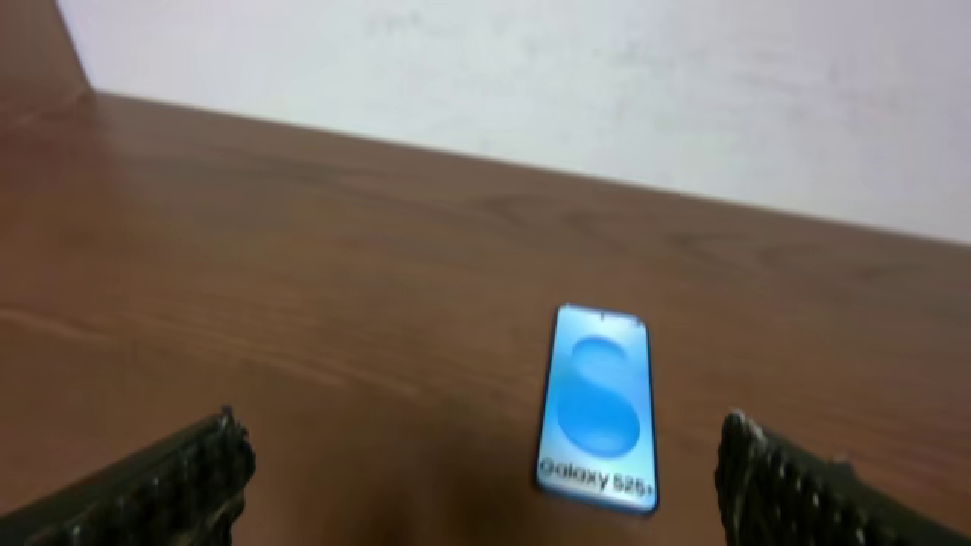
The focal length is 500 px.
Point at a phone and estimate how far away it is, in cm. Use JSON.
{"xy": [598, 449], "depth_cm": 30.9}
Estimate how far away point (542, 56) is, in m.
0.514
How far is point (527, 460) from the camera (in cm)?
30.3
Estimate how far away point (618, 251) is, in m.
0.484
